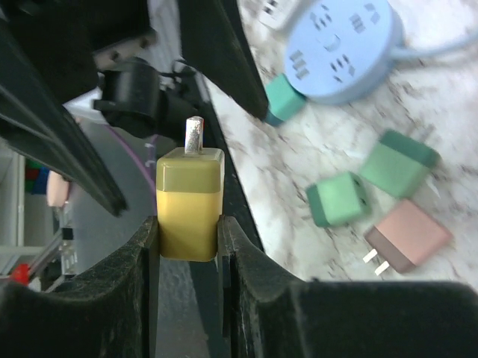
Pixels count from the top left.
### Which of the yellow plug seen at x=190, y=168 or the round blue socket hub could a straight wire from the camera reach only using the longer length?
the round blue socket hub

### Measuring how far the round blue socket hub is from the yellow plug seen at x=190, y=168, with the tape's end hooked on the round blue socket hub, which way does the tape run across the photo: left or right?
left

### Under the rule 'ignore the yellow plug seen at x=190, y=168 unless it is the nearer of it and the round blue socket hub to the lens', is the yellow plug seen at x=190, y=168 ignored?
no

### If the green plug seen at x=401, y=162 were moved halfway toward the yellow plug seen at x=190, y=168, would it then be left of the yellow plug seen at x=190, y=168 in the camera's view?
no

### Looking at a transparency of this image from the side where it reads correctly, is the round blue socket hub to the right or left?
right

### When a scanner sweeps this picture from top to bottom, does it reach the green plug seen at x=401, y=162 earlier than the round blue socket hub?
no

